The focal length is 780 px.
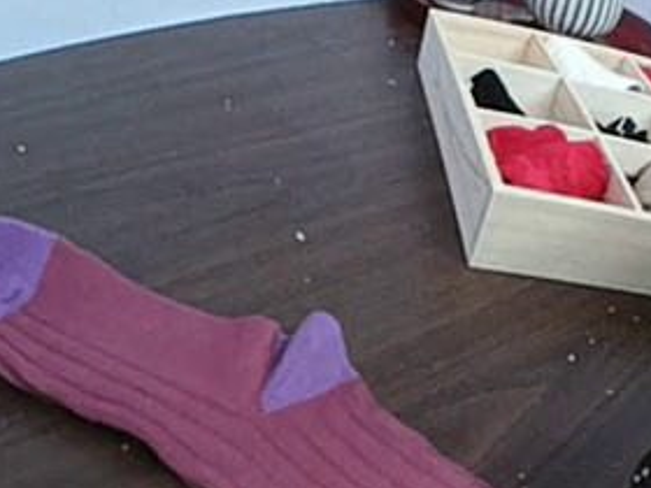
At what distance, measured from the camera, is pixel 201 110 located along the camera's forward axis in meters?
0.511

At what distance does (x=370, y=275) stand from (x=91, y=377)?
0.512ft

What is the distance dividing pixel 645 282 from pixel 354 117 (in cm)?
22.2

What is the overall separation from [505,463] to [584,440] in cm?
4.5

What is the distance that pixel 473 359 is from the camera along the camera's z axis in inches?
14.03

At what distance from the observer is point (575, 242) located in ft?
1.326

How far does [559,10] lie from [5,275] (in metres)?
0.613

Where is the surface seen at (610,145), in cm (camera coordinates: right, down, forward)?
(17.6, -6.5, 46.6)

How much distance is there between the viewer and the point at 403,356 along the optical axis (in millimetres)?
349

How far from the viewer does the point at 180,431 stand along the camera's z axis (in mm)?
282

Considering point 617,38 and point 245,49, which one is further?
point 617,38

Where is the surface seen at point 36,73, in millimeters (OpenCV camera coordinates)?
(-204, -127, 528)

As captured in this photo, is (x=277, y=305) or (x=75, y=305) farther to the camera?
(x=277, y=305)

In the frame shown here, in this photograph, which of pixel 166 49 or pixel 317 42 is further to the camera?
pixel 317 42

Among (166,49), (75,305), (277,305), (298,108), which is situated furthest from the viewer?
(166,49)

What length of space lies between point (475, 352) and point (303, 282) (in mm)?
90

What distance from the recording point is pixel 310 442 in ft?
0.947

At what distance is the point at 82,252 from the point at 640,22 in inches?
27.58

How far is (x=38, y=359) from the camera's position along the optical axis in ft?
0.968

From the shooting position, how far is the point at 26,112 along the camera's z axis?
1.583 ft

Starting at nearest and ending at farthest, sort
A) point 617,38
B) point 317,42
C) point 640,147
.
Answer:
point 640,147
point 317,42
point 617,38

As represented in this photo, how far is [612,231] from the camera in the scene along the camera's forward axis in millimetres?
400

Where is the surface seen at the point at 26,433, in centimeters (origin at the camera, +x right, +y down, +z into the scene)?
(-11.6, 7.1, 28.1)
